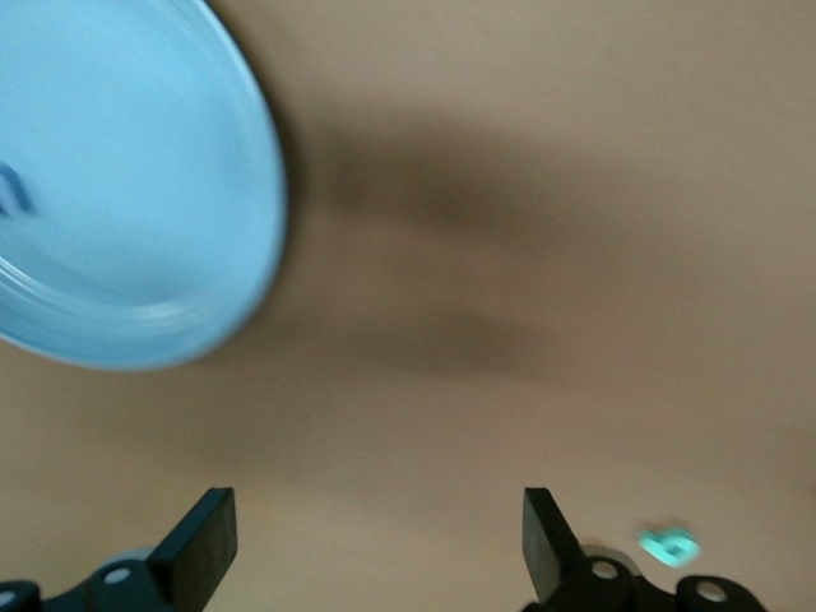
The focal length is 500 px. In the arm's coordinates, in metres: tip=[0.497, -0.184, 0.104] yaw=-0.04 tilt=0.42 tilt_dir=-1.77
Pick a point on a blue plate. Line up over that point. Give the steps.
Blue plate: at (143, 190)
Where the gripper would land: (405, 330)
Error right in the image ~ -0.120 m
Error up in the image ~ 0.075 m
Image right, in the arm's axes = (cos(yaw), sin(yaw)) = (cos(-0.04), sin(-0.04)) = (0.999, -0.040)
Image up, in the arm's axes = (-sin(yaw), cos(yaw)) = (0.040, 0.999)
Move = error right * image right + error up * image up = -0.120 * (0.999, -0.040) + 0.075 * (0.040, 0.999) = (-0.117, 0.080) m
Target = tip + move = (0.497, -0.184) + (-0.117, 0.080) = (0.380, -0.104) m
Length of the move = sqrt((-0.117)**2 + 0.080**2) = 0.142 m
Lined up before the move (within 0.02 m)? 0.142 >= 0.02, so no
